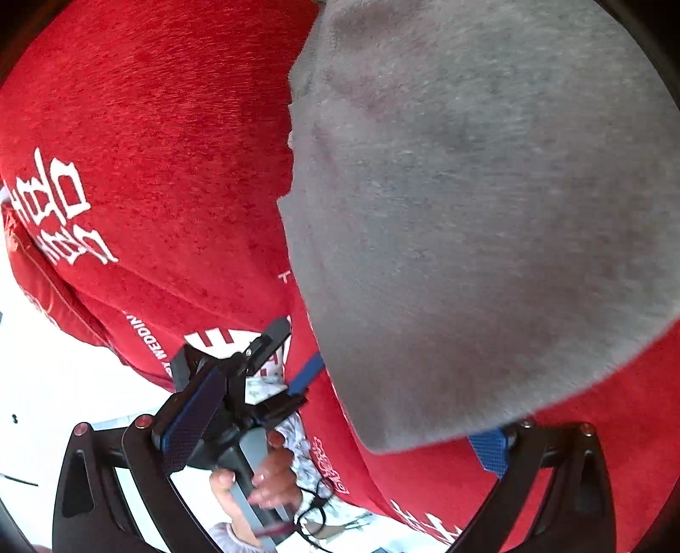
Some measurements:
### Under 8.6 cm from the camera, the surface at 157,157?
no

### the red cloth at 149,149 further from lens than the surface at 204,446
yes

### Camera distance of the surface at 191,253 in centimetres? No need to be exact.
33 cm

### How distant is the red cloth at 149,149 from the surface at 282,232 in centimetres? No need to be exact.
22 cm

